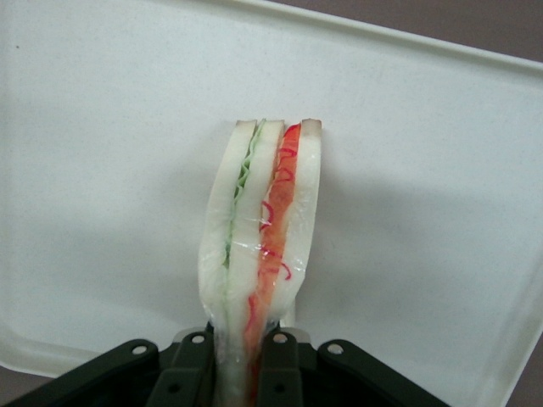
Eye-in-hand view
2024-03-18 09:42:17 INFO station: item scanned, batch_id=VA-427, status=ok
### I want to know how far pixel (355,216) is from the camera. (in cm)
Along the camera's viewing axis, pixel (355,216) is 20.7 cm out.

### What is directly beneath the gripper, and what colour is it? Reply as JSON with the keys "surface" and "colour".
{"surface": "tray", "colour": "white"}

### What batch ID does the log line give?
VA-427

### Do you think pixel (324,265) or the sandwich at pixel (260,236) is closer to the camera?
When pixel (324,265) and the sandwich at pixel (260,236) are compared by distance to the camera, the closer is the sandwich at pixel (260,236).

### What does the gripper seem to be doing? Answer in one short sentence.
It seems to be holding a wrapped sandwich over a tray.

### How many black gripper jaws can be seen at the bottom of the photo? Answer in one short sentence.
There are two black gripper jaws.

